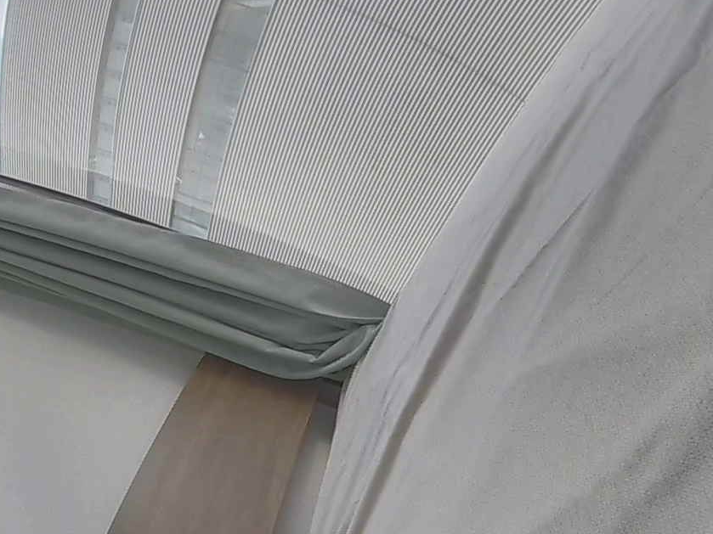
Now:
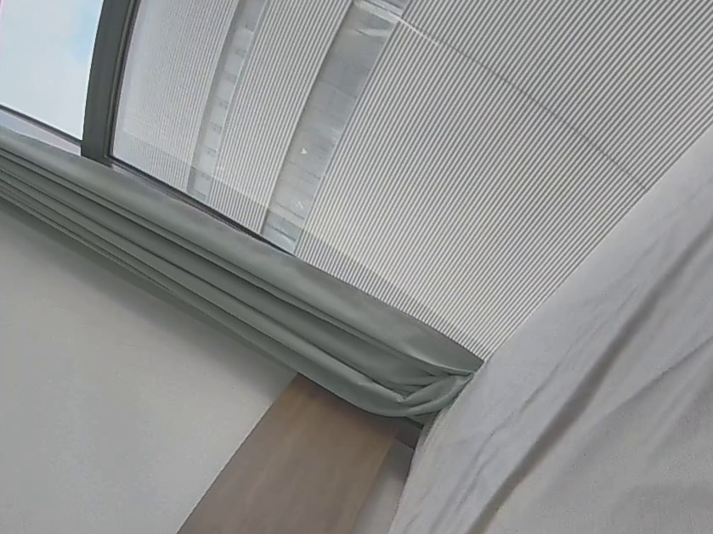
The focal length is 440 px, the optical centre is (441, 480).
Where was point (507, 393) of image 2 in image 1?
[409, 327]
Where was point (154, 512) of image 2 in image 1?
[80, 521]
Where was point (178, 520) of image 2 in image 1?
[106, 525]
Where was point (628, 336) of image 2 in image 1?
[507, 233]
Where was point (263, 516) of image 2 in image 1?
[190, 504]
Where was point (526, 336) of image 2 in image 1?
[425, 269]
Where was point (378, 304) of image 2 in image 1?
[274, 265]
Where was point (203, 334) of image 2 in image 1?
[105, 332]
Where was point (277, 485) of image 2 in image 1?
[200, 469]
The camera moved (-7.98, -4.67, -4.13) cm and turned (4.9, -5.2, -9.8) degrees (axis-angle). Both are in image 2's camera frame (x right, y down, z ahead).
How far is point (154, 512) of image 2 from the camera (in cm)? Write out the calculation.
Same point in image 1: (80, 521)
Lens distortion: too large to triangulate
Depth ≈ 101.2 cm
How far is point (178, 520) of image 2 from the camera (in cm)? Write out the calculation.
Same point in image 1: (106, 525)
Lens distortion: too large to triangulate
Depth ≈ 103.7 cm
